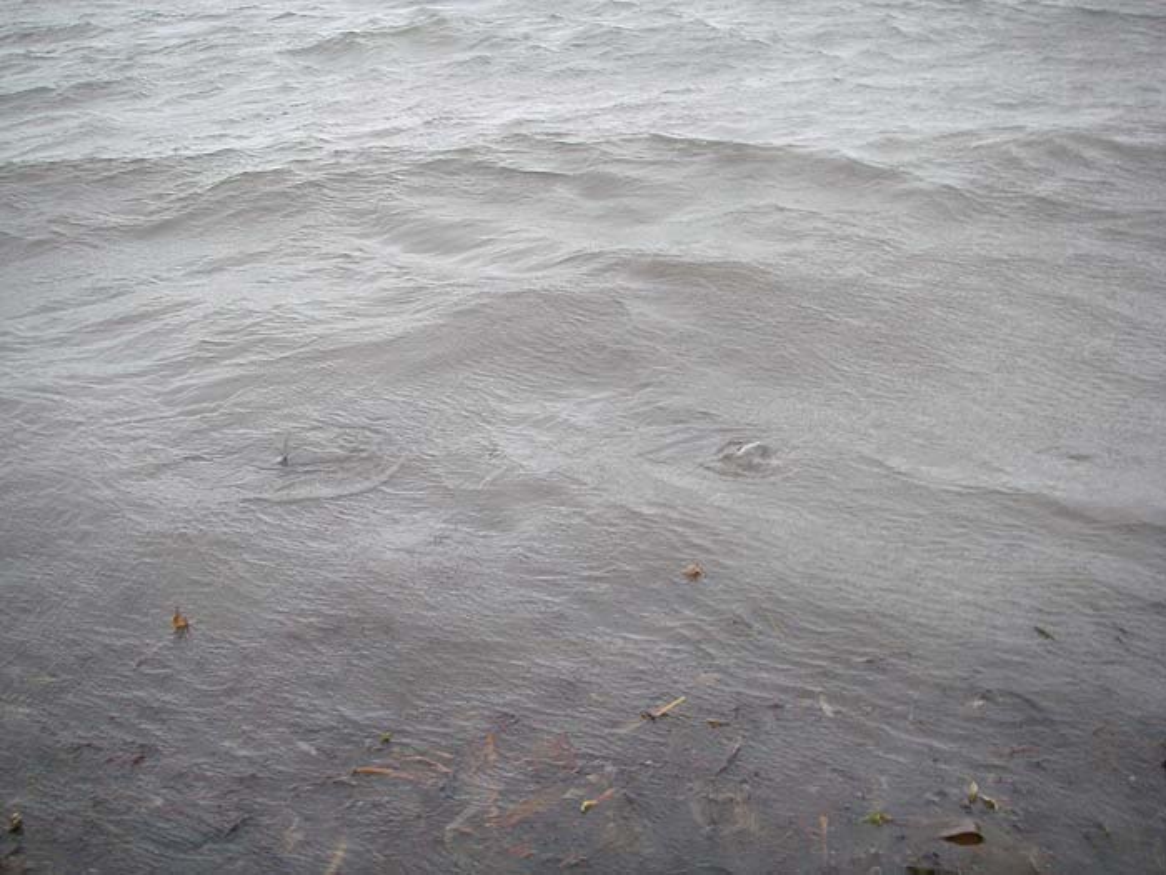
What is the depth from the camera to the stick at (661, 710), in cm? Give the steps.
Edges: (643, 718), (686, 698)
Real span parallel to the image plane ≈ 8.5 cm
Span in the image = √((686 − 643)² + (718 − 698)²) = 47 px
Focal length ≈ 1280 px
Distance = focal length × real span ÷ span in the image = 1280 × 8.5 ÷ 47 = 231.5 cm
